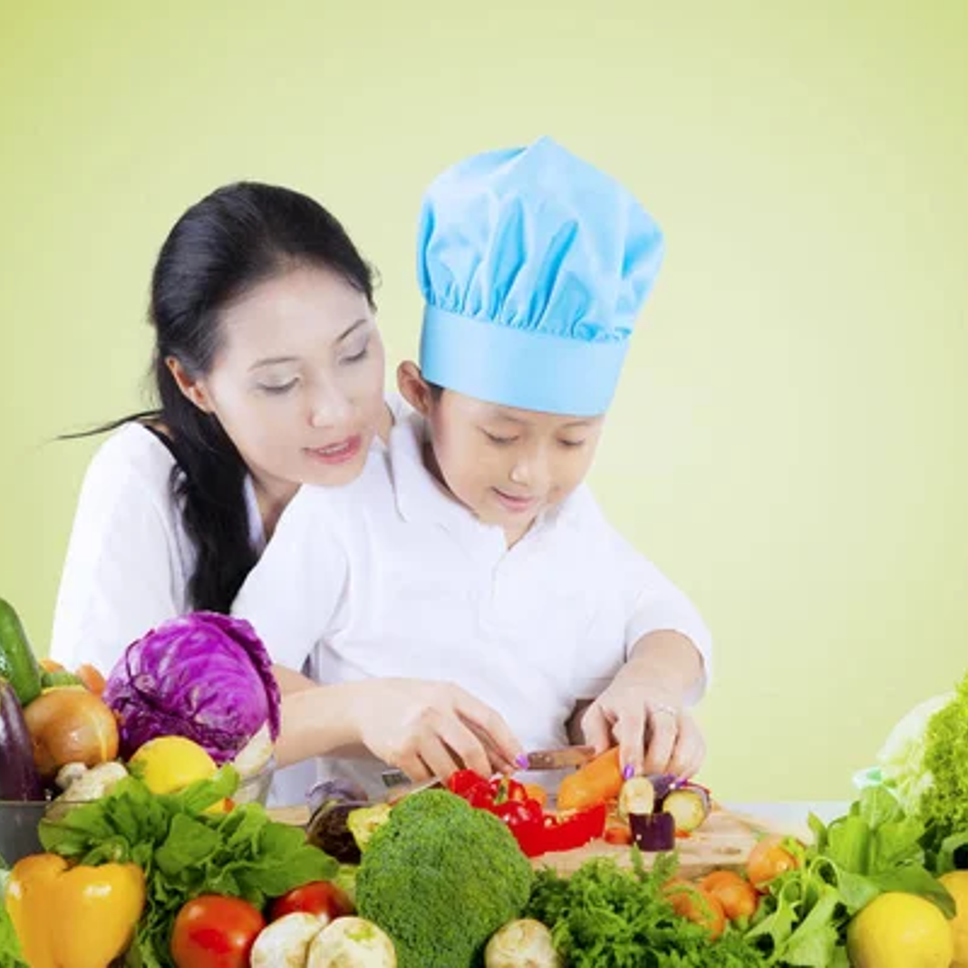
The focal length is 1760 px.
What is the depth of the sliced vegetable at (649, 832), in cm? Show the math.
Endpoints: (629, 831), (676, 831)
Real size ≈ 5.3 cm
Apparent size = 676 − 629 = 47 px
Depth = focal length × real size / apparent size = 1760 × 5.3 / 47 = 198.5 cm
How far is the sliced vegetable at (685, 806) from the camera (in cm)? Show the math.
Endpoints: (685, 784), (685, 835)
Real size ≈ 6.0 cm
Apparent size = 835 − 784 = 51 px
Depth = focal length × real size / apparent size = 1760 × 6.0 / 51 = 207.1 cm
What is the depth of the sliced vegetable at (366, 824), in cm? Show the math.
Endpoints: (391, 806), (357, 848)
Real size ≈ 5.5 cm
Apparent size = √((391 − 357)² + (848 − 806)²) = 54 px
Depth = focal length × real size / apparent size = 1760 × 5.5 / 54 = 179.3 cm
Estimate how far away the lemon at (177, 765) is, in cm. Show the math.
Endpoints: (128, 765), (217, 765)
Real size ≈ 8.4 cm
Apparent size = 217 − 128 = 89 px
Depth = focal length × real size / apparent size = 1760 × 8.4 / 89 = 166.1 cm
